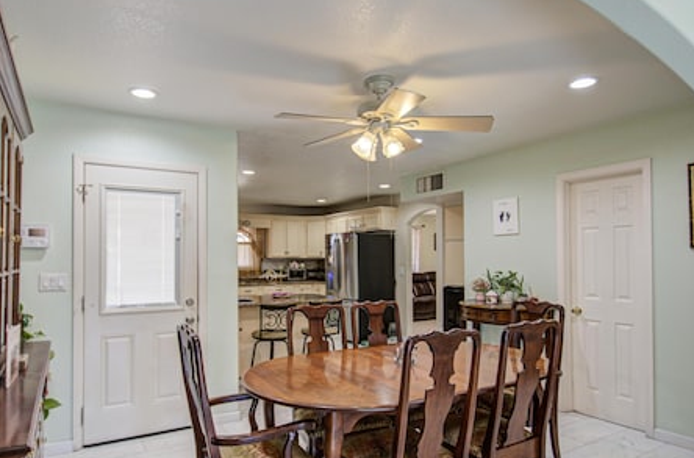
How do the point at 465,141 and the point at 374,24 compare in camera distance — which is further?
the point at 465,141

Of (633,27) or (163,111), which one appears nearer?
(633,27)

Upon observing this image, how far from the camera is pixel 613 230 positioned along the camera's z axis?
3.91m

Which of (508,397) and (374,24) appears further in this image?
(508,397)

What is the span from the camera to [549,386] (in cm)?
232

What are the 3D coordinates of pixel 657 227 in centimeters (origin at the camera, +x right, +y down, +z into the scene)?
(227, -1, 355)

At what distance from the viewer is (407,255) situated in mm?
7266

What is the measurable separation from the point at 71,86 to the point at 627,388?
4.57m

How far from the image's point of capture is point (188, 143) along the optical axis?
3.65 meters

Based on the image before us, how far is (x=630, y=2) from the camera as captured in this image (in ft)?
4.85

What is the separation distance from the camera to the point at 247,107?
3.26 metres

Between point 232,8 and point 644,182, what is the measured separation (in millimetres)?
3222

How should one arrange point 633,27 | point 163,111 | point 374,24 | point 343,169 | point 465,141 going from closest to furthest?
point 633,27
point 374,24
point 163,111
point 465,141
point 343,169

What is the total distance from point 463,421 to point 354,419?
501 mm

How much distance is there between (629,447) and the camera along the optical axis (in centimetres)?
334

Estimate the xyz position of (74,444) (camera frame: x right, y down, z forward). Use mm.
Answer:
(-1907, 1506, 3120)

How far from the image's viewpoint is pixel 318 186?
22.6ft

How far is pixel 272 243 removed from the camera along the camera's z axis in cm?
870

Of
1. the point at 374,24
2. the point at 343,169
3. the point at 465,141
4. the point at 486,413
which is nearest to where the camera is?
the point at 374,24

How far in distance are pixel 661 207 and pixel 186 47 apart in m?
3.41

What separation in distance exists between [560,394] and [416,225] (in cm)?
415

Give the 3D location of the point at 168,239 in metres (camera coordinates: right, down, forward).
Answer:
(-1.40, 0.09, 3.57)

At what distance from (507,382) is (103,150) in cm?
308
